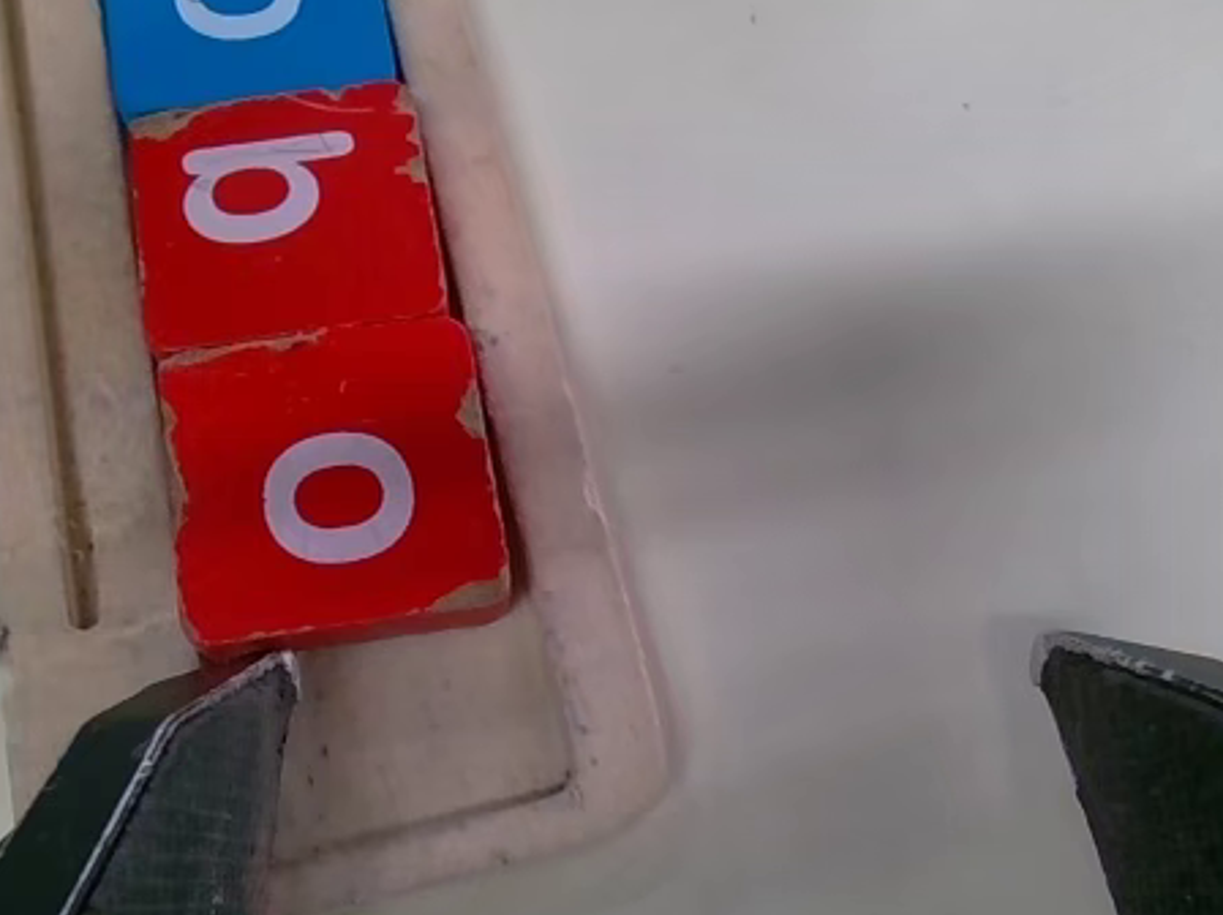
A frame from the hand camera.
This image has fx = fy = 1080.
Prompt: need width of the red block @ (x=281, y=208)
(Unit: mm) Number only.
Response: 32

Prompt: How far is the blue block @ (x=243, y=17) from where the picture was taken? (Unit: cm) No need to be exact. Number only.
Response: 12

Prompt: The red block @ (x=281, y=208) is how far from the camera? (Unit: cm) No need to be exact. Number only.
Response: 12

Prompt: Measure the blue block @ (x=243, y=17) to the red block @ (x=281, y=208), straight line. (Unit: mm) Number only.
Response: 27

